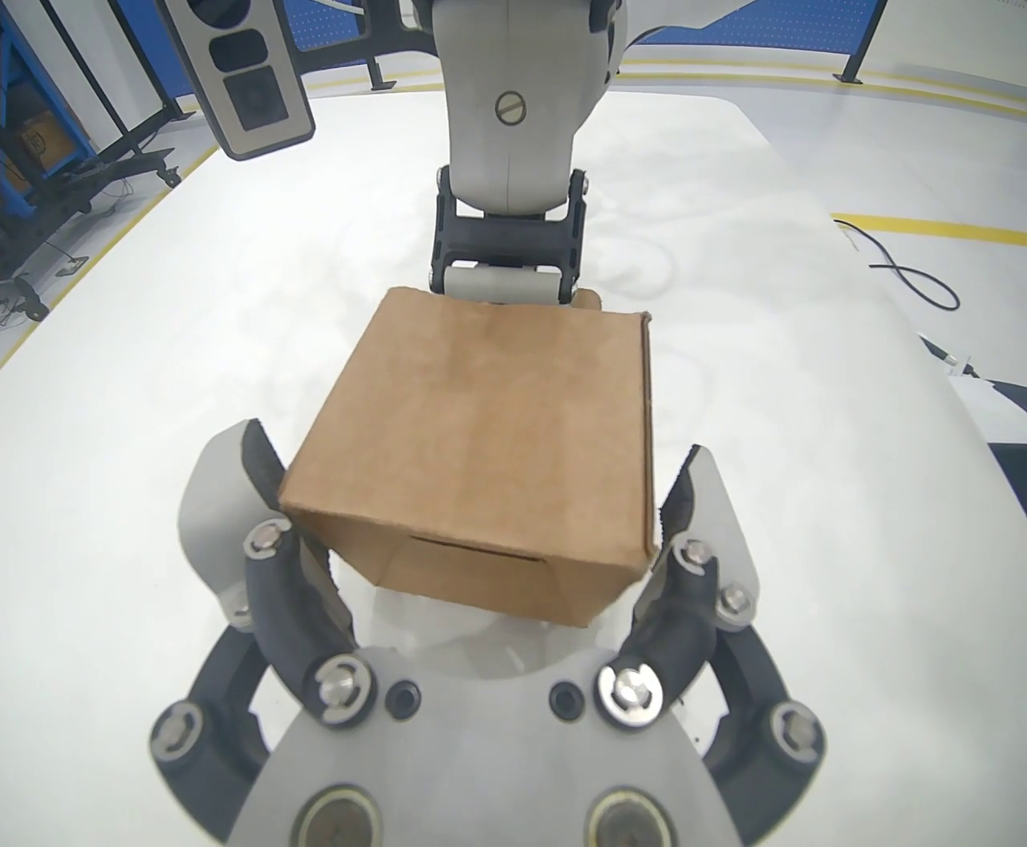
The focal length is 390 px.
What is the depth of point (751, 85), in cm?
205.4
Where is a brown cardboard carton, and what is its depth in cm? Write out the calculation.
Location: (490, 384)
Edges: (323, 406), (652, 474)
Size in the image = √((652 − 323)² + (474 − 406)²) = 336 px
Real size ≈ 8.4 cm
Depth = focal length × real size / size in the image = 390 × 8.4 / 336 = 9.8 cm
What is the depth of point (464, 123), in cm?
10.7
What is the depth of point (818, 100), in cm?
191.3
